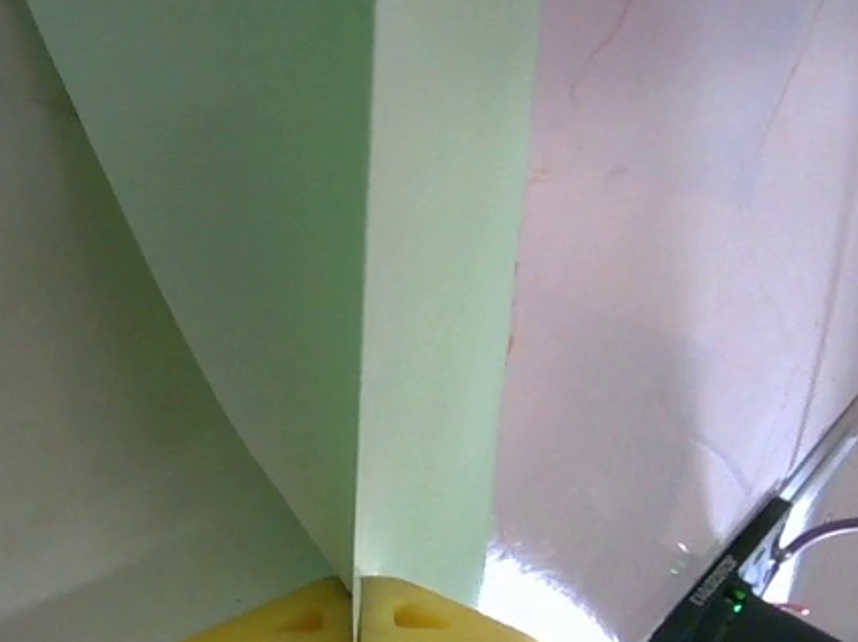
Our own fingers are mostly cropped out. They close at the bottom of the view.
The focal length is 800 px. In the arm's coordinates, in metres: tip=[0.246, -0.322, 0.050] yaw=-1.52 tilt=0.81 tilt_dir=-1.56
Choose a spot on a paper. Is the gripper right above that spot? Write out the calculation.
Paper: at (287, 144)
Where the gripper would land: (190, 496)
Offset right in the picture: about 0.009 m
Offset up in the picture: about 0.052 m
Picture right, in the arm's axes = (cos(yaw), sin(yaw)) = (cos(-1.52), sin(-1.52)) = (0.051, -0.999)
Picture up, in the arm's axes = (-sin(yaw), cos(yaw)) = (0.999, 0.051)
Move = offset right * picture right + offset up * picture up = 0.009 * (0.051, -0.999) + 0.052 * (0.999, 0.051) = (0.052, -0.006) m
New position = tip + move = (0.246, -0.322) + (0.052, -0.006) = (0.298, -0.328) m
Distance to move = sqrt(0.052^2 + (-0.006)^2) = 0.052 m
Lined up (within 0.02 m)? 0.052 >= 0.02, so no
